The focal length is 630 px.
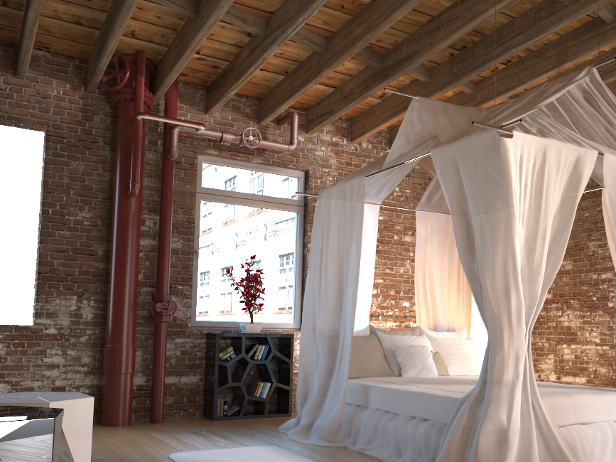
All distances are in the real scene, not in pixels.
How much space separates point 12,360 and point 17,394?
7.02ft

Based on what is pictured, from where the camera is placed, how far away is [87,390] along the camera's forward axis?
18.8 ft

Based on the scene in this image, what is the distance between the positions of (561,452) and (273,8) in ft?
12.9

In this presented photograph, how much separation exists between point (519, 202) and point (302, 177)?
12.2 ft

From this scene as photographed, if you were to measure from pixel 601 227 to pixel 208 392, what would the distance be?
470 cm

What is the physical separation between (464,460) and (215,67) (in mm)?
4372

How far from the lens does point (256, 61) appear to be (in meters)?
5.51

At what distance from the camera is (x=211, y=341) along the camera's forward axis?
6168mm

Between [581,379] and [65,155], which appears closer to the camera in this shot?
[65,155]

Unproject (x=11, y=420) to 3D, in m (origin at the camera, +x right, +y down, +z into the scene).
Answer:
(-1.23, 0.78, 2.59)

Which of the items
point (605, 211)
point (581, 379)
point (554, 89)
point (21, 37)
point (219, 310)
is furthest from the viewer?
point (581, 379)

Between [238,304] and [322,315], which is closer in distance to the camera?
[322,315]

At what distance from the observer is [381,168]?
506 cm

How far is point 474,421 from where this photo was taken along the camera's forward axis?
140 inches

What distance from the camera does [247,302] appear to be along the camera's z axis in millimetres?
6321

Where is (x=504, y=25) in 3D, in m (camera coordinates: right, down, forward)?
(1.66, -1.72, 5.38)

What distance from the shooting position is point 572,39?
546cm

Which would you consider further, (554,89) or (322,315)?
(322,315)

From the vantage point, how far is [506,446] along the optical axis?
3.34 metres

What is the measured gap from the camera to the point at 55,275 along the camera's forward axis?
5747mm

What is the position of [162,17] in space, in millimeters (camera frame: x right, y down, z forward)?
(-1202, -1747, 5369)

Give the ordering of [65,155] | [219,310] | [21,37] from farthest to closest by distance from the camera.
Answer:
[219,310] > [65,155] > [21,37]

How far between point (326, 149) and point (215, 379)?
2.90 metres
